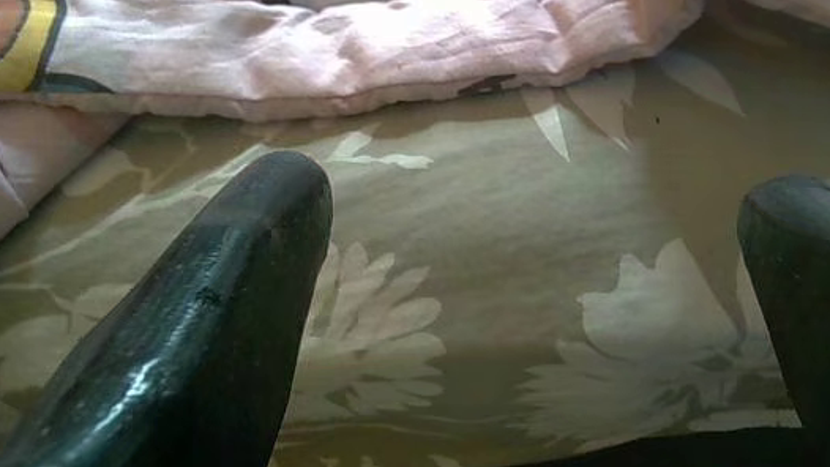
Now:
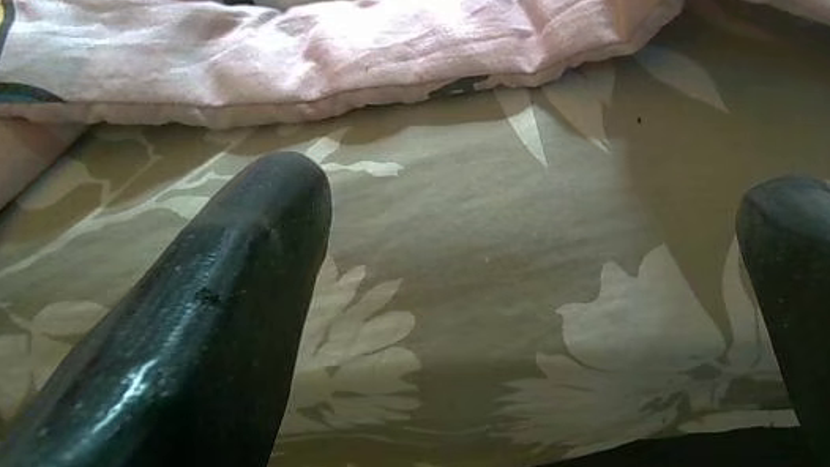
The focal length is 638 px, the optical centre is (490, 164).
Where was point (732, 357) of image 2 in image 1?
[745, 349]
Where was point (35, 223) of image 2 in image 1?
[78, 208]
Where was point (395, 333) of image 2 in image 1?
[421, 319]
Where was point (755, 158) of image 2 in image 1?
[767, 157]
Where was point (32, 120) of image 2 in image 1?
[80, 110]
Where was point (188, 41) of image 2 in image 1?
[229, 38]
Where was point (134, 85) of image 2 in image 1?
[178, 78]
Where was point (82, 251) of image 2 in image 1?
[122, 236]
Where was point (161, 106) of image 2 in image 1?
[202, 98]
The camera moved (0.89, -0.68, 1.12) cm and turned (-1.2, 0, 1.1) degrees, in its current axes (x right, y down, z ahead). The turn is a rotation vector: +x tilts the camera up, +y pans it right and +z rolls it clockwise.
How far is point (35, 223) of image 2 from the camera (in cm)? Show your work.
In image 1: (78, 208)
Lens distortion: small
Corrected for the turn = (78, 208) rotated by (1.2, 0, -1.1) degrees = (79, 202)
Disparity in x = 79 - 35 = 44 px
Pixels from centre = 79 - 490 = -411 px
Depth = (focal length * move right - pixels from centre * move ahead) / disparity = (638 * 0.89 - (-411) * 1.12) / 44 = (567.82 - (-460.32)) / 44 = 1028.14 / 44 = 23.4 cm
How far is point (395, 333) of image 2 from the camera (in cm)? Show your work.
In image 1: (421, 319)
Lens distortion: small
Corrected for the turn = (421, 319) rotated by (1.2, 0, -1.1) degrees = (424, 306)
Disparity in x = 424 - 395 = 29 px
Pixels from centre = 424 - 490 = -66 px
Depth = (focal length * move right - pixels from centre * move ahead) / disparity = (638 * 0.89 - (-66) * 1.12) / 29 = (567.82 - (-73.92)) / 29 = 641.74 / 29 = 22.1 cm
